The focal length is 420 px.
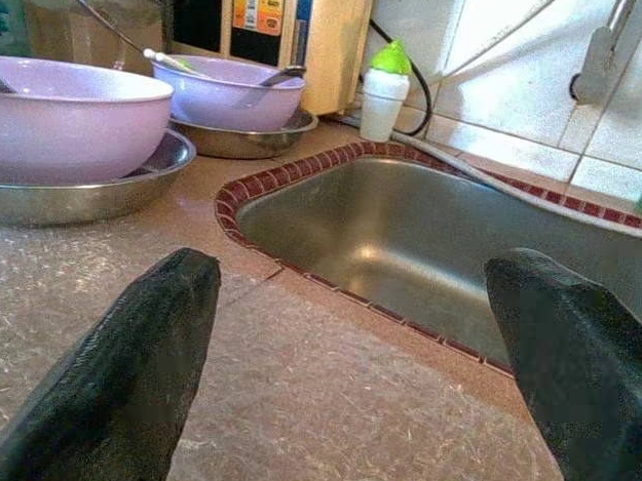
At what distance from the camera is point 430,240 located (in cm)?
52.0

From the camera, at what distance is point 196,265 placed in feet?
0.284

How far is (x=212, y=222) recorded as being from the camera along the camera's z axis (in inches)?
10.49

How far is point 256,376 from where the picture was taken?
160 mm

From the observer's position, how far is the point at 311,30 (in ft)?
1.441

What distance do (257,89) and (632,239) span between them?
39.6 centimetres

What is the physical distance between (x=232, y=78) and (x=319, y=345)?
1.202ft

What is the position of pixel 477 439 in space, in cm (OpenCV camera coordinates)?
(5.7, 7.3, 15.0)

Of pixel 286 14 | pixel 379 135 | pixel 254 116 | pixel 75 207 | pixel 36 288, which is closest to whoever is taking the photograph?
pixel 36 288

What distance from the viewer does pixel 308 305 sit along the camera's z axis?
0.206 m

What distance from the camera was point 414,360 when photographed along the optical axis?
0.183 m

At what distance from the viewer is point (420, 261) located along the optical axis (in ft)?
1.737

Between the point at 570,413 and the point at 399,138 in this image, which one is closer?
the point at 570,413

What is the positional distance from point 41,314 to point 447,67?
530 millimetres

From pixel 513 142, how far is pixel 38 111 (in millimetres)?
513

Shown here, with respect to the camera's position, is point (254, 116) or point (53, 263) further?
point (254, 116)

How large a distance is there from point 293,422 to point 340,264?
0.363m

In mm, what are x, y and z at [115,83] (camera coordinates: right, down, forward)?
(-155, -119, 309)

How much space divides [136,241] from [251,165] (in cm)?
16.0

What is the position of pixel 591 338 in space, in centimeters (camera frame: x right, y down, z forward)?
(4.4, 1.6, 6.6)

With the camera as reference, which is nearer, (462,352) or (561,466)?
(561,466)

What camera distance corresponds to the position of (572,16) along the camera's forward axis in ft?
1.498

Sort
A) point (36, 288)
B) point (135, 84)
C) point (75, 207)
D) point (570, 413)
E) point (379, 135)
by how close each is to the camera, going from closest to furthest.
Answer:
point (570, 413), point (36, 288), point (75, 207), point (135, 84), point (379, 135)
